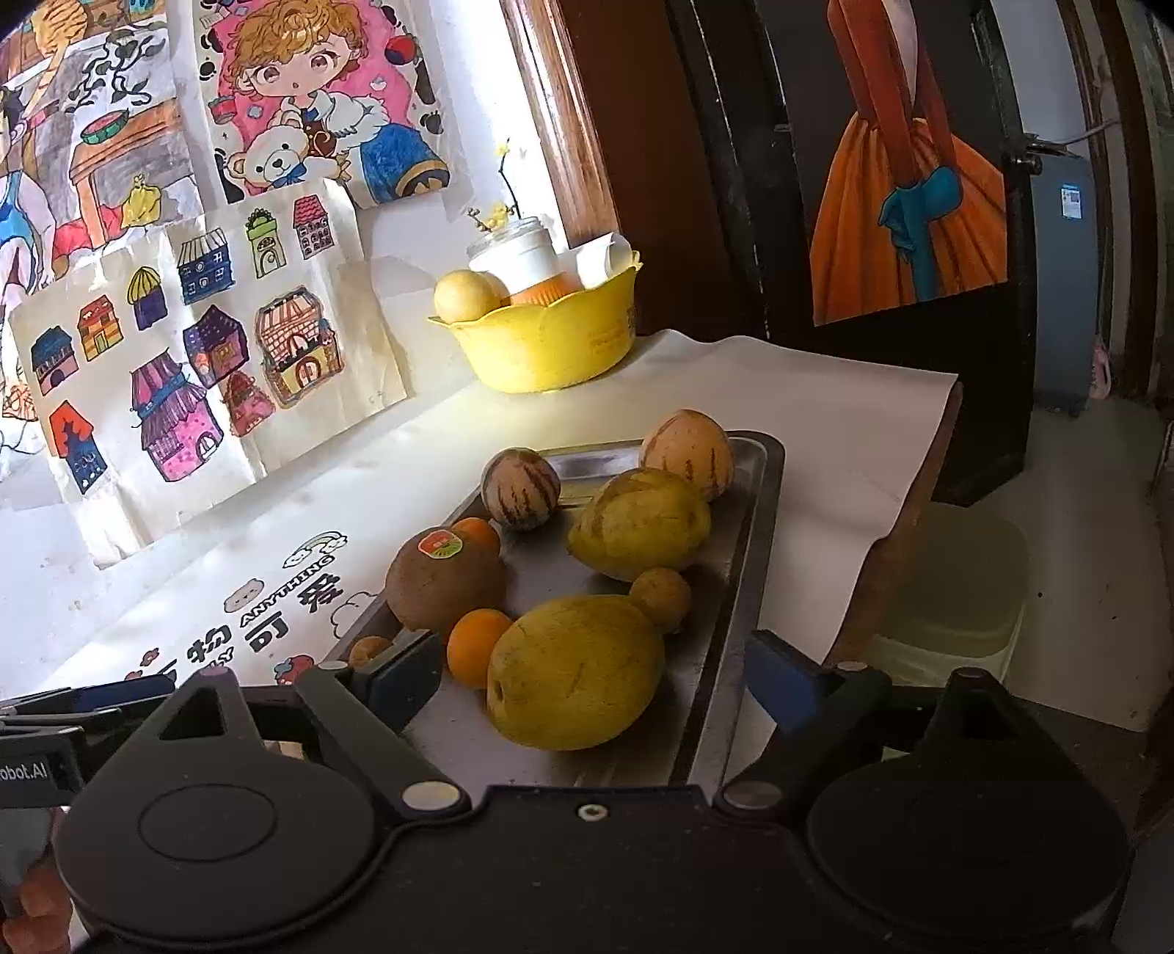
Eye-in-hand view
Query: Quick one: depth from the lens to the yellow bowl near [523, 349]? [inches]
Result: About 18.3 in.
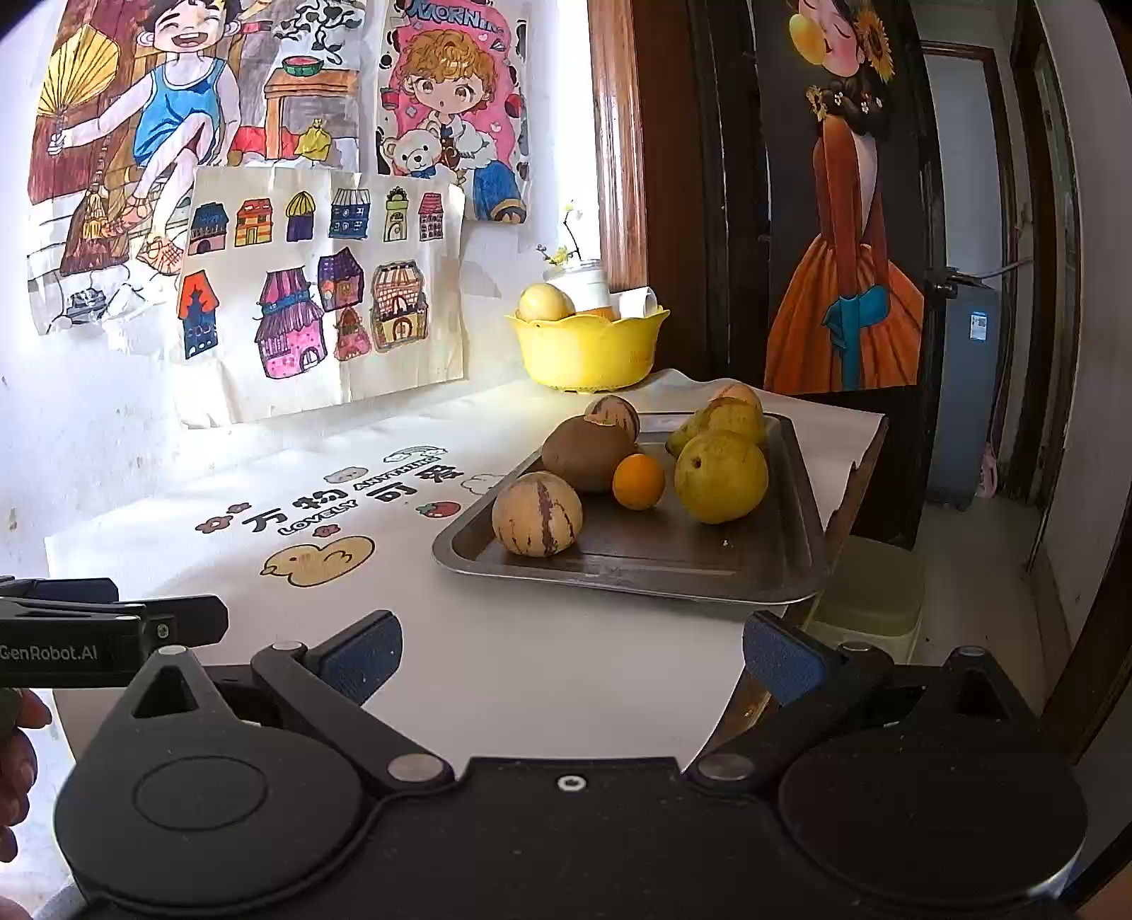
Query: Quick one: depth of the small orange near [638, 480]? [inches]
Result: About 12.7 in.
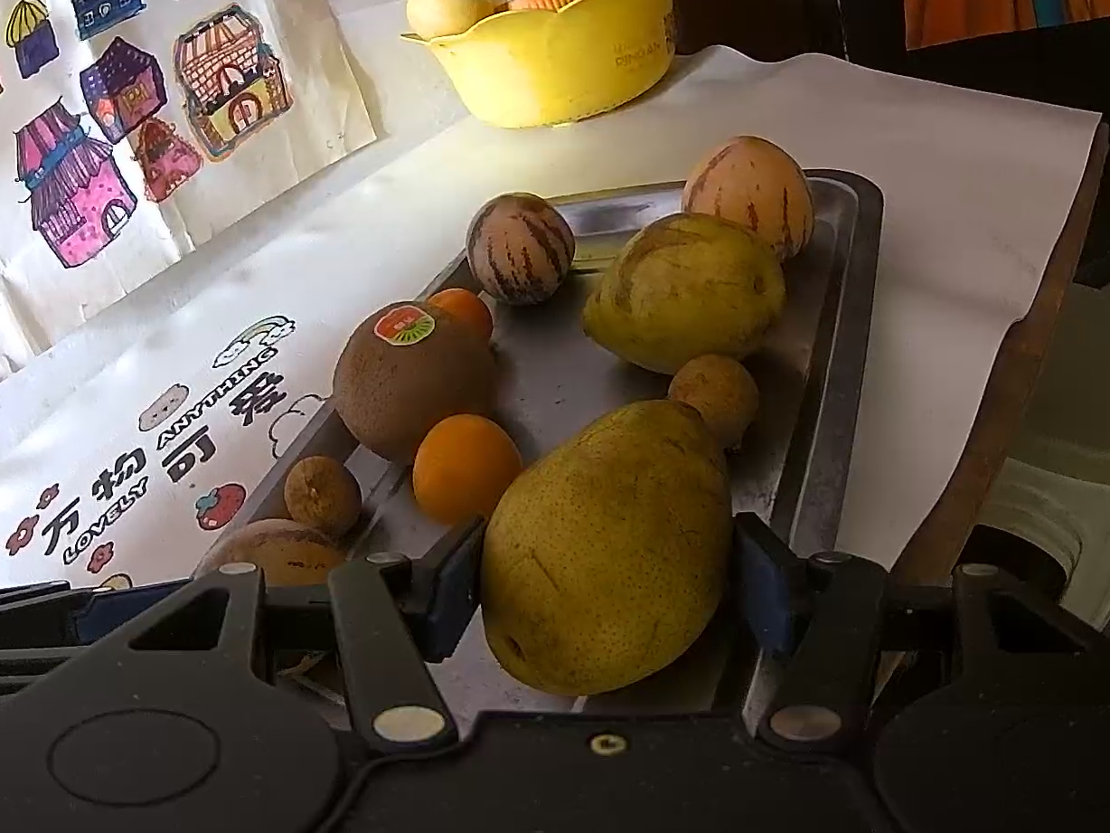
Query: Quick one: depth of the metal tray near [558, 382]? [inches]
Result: About 9.9 in.
